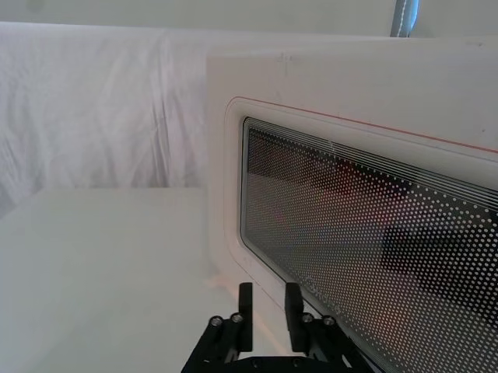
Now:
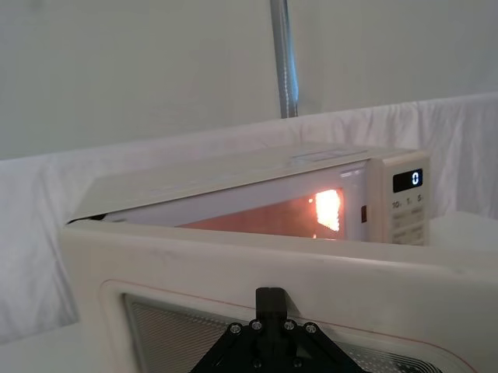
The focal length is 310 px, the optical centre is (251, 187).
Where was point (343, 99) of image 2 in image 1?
[466, 35]
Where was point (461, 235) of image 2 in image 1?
out of view
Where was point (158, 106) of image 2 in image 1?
[265, 9]
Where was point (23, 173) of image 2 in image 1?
[143, 41]
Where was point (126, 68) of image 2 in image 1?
out of view
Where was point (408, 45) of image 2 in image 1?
out of view
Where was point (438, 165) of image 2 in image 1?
out of view
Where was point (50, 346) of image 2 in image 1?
[146, 198]
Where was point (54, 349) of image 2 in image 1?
[149, 200]
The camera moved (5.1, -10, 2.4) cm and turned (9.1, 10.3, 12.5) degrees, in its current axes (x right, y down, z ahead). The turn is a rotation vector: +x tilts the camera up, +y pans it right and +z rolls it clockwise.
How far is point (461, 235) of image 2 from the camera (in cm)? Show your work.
Match in image 1: out of view, so can't triangulate
Depth ≈ 68.9 cm
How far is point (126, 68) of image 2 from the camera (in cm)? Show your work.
Match in image 1: out of view, so can't triangulate
Depth ≈ 78.8 cm
